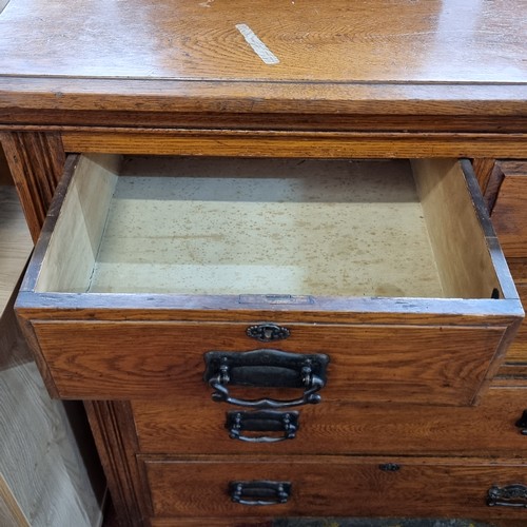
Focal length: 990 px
Operator: Find the distance between the dark patina hardware at pixel (266, 375) and the camera.
Robot: Approximately 94.4 centimetres.
Operator: Tell me if pixel (262, 429) is beyond 300 centimetres from the camera.
Robot: No.
Operator: What's the range from the camera to the open drawer at pixel (270, 278)?
Robot: Approximately 109.8 centimetres.
Operator: Pixel (75, 360): more than 140 centimetres from the lens or not?
Robot: No.
Operator: If I'm looking through this camera, how far away is pixel (313, 83)?
Robot: Approximately 93.7 centimetres.
Operator: What's the camera depth reading for pixel (170, 280)?
Robot: Approximately 109.2 centimetres.
Operator: distance from the open drawer at pixel (270, 278) to the dark patina hardware at pixel (266, 375)?
Robot: Approximately 17.8 centimetres.
Operator: I'm wondering how far pixel (75, 360) is from pixel (170, 280).
Robot: Approximately 19.1 centimetres.
